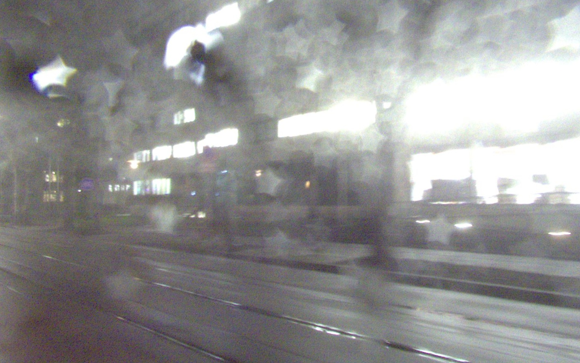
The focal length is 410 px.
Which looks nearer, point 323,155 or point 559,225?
point 559,225

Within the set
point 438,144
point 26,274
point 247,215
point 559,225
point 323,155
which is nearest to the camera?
point 26,274

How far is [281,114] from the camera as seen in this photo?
2700cm

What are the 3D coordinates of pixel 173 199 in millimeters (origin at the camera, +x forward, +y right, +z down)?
(39372, -11182, 1699)

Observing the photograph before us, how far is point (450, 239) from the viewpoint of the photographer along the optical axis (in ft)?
43.0

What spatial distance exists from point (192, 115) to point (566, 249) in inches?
1427

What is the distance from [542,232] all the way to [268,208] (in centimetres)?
1709

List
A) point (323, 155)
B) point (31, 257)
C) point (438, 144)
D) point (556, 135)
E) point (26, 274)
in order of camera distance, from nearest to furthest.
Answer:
1. point (26, 274)
2. point (31, 257)
3. point (556, 135)
4. point (438, 144)
5. point (323, 155)

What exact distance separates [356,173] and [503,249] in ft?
38.9

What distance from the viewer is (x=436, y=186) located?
70.1 ft

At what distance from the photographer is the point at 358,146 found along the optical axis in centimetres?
2268

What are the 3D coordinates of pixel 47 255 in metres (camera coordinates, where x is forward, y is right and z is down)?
(12.12, -7.15, 2.14)

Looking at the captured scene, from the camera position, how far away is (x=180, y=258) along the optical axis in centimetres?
1164

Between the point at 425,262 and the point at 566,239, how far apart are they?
5342mm

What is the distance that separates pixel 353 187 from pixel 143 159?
70.7 feet

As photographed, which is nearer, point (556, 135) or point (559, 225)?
point (559, 225)

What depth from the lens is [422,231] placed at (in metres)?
14.0

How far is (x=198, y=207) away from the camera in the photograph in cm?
2978

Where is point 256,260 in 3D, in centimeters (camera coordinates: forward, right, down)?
(1152, -93, 219)

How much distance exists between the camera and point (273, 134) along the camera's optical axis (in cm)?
3301

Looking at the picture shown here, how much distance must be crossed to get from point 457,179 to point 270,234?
35.4 ft

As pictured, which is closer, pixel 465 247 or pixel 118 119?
pixel 465 247

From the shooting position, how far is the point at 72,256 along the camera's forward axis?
1207 centimetres
